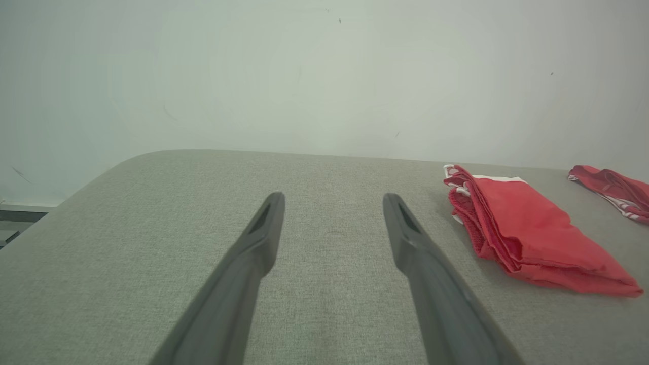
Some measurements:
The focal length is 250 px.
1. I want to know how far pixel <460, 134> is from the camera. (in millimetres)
684 mm
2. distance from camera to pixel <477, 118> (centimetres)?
66.5 cm
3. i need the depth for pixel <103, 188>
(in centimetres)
34.4 cm
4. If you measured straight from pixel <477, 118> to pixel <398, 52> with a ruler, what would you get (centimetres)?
29.2 cm
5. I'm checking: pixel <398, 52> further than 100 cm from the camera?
no
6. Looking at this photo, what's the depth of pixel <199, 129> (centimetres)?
62.8 cm
